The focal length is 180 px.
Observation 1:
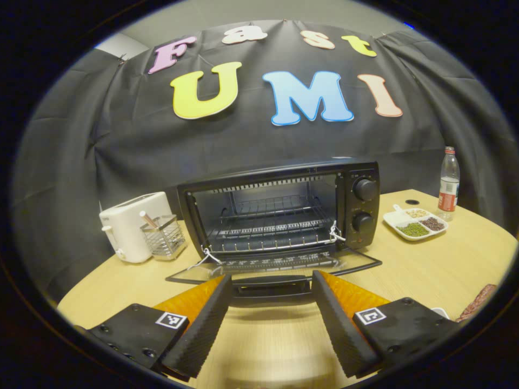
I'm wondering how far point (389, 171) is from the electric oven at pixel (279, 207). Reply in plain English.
That's roughly 21.9 in.
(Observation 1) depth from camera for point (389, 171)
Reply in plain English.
24.3 in from the camera.
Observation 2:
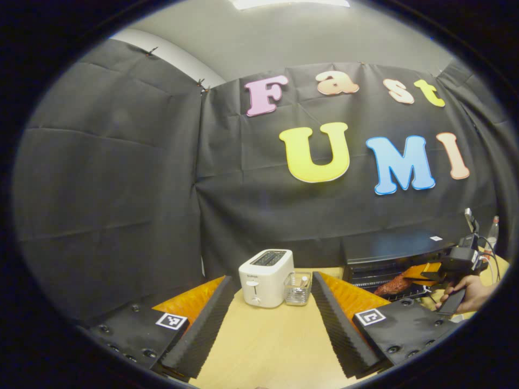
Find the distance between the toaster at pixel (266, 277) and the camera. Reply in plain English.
It's 17.8 in away.
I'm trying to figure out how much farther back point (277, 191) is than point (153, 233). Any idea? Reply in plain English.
I'd say 7.5 in.
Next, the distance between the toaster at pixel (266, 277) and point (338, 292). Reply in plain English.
Just about 15.9 in.
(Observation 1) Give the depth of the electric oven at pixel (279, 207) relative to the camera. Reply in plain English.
Roughly 21.0 in.
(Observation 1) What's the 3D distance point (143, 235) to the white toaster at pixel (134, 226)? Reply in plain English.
Looks like 1.6 in.
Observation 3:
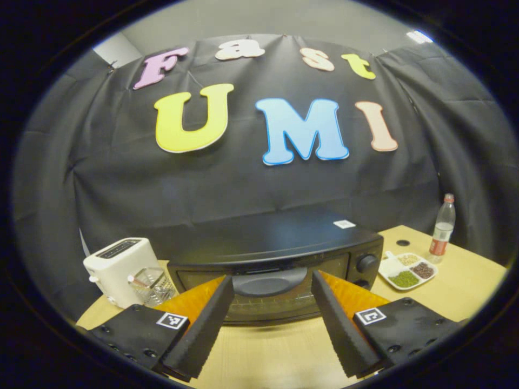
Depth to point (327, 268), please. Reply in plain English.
Maybe 9.2 in.
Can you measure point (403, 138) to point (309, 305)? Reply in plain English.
~39.6 in
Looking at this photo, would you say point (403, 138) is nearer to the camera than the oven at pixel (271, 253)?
No.
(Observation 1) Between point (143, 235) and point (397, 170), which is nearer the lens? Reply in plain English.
Point (143, 235), it seems.
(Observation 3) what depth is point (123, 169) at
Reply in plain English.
Looks like 22.2 in.
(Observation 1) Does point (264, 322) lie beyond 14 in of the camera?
No.
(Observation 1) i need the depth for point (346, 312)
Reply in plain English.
It's roughly 2.7 in from the lens.
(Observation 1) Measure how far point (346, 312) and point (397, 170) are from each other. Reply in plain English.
Roughly 32.6 in.
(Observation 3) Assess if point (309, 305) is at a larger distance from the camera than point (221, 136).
No.
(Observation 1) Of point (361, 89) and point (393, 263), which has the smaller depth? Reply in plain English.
Point (393, 263).
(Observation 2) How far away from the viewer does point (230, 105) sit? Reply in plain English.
I'd estimate 41.9 in.
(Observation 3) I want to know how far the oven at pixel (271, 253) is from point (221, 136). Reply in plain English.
It comes to 21.0 in.
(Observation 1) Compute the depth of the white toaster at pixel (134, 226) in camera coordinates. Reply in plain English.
The white toaster at pixel (134, 226) sits about 14.4 in away.
